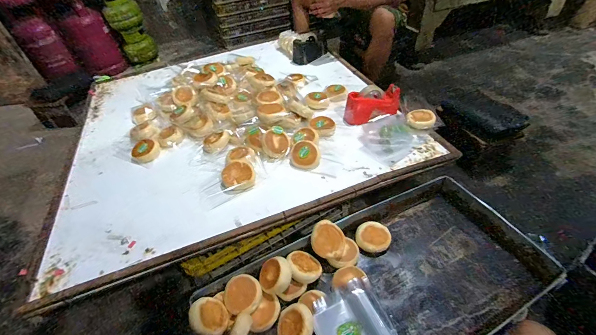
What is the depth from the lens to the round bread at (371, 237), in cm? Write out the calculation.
Edge pixels: (355, 237), (392, 237)
Physical span across the view ~ 10.4 cm
Span in pixels = 392 - 355 = 37 px
Focal length ~ 280 px
Distance = focal length * physical span / span in pixels = 280 * 10.4 / 37 = 78.7 cm
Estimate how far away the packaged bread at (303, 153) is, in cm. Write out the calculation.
Edge pixels: (289, 156), (320, 156)
Physical span across the view ~ 9.7 cm
Span in pixels = 320 - 289 = 31 px
Distance = focal length * physical span / span in pixels = 280 * 9.7 / 31 = 87.6 cm
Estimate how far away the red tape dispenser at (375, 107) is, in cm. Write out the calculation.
Edge pixels: (344, 110), (400, 99)
Physical span across the view ~ 20.8 cm
Span in pixels = sqrt((400 - 344)**2 + (110 - 99)**2) = 57 px
Distance = focal length * physical span / span in pixels = 280 * 20.8 / 57 = 102.2 cm
